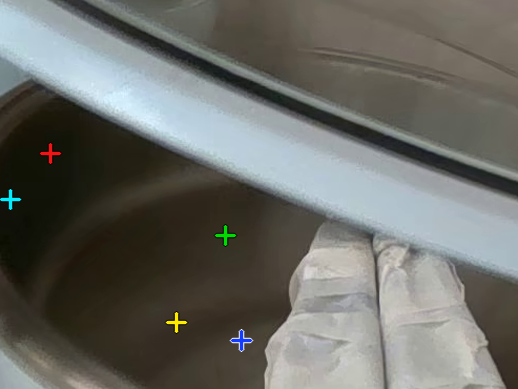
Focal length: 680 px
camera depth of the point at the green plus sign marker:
15.8 inches
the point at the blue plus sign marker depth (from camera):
14.2 inches
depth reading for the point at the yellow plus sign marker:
14.4 inches
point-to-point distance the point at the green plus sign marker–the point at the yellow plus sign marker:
2.5 inches
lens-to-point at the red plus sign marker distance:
12.5 inches
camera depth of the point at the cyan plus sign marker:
11.1 inches
